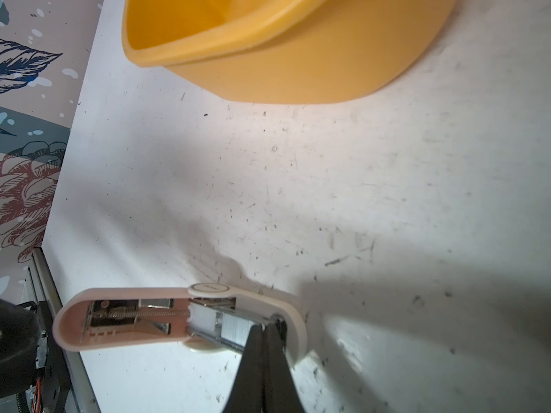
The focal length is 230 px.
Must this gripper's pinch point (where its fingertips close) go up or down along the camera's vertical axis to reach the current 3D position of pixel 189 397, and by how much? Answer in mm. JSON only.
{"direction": "down", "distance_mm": 63}

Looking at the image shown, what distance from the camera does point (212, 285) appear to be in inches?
5.14

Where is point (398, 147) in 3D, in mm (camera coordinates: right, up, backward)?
(49, 22, -94)

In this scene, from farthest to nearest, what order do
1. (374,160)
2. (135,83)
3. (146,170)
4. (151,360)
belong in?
(135,83), (146,170), (151,360), (374,160)

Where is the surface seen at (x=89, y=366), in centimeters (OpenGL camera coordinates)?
(-19.9, -16.0, -23.9)

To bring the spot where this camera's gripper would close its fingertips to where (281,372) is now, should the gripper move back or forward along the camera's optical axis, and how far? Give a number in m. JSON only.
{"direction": "back", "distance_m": 0.026}

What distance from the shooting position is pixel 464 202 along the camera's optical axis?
0.266ft

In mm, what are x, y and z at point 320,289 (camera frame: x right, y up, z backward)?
(20, -35, -106)

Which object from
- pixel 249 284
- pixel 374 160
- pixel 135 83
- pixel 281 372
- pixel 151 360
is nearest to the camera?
pixel 281 372

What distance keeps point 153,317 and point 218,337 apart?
0.034 m

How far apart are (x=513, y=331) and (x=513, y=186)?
4.0cm

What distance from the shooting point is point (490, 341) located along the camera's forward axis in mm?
74

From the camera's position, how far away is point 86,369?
0.795 ft

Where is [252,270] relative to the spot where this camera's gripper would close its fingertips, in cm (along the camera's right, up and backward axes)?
(-0.7, 1.6, -3.4)

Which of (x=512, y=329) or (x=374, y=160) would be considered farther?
(x=374, y=160)

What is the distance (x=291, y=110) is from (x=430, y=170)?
7.2 centimetres

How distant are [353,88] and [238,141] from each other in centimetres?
7.9

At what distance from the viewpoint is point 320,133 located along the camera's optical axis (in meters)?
0.115

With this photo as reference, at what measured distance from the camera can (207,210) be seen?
158mm

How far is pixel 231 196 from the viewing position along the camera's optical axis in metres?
0.146

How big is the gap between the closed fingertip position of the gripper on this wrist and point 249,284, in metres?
0.036

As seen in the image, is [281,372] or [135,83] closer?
[281,372]

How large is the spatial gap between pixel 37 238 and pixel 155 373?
586 mm

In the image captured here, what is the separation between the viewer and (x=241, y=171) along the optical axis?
0.144 m

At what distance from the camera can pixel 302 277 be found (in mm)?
112

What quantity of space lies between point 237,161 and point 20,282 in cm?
70.1

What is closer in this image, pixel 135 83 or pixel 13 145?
pixel 135 83
